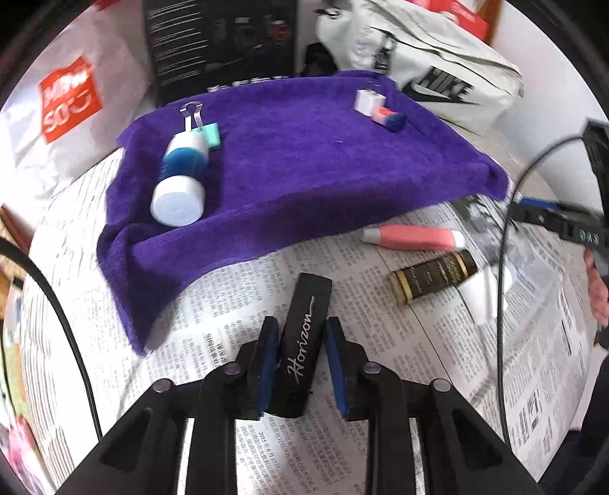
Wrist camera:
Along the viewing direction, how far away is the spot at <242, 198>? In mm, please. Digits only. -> 162
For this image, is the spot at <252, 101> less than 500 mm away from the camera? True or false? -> True
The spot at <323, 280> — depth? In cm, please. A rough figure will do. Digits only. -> 13
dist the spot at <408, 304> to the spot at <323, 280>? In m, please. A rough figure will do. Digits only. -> 0.06
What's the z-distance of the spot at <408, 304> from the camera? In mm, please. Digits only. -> 135
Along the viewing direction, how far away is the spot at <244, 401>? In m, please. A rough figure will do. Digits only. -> 0.06
